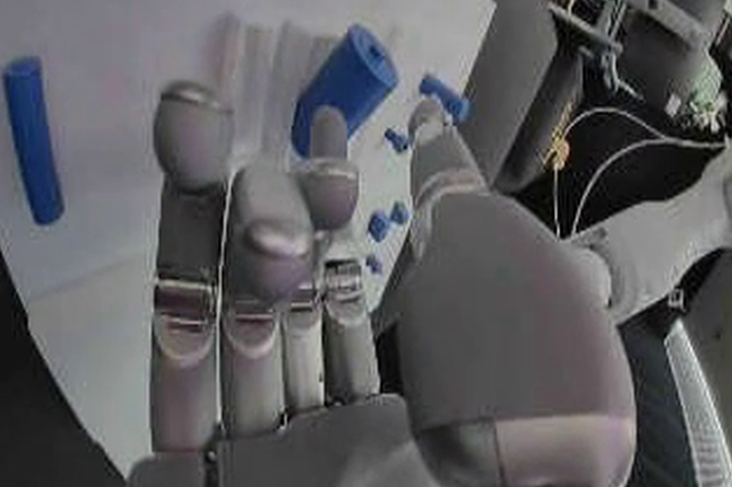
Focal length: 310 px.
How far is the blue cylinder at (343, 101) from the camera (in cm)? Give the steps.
Real size ≈ 3.2 cm
Opposite edges: (316, 77), (365, 120)
Size in the image = √((365 - 316)² + (120 - 77)²) = 65 px
Depth = focal length × real size / size in the image = 310 × 3.2 / 65 = 15.3 cm
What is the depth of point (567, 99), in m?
1.331
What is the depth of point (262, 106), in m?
0.160
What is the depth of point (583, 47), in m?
1.200
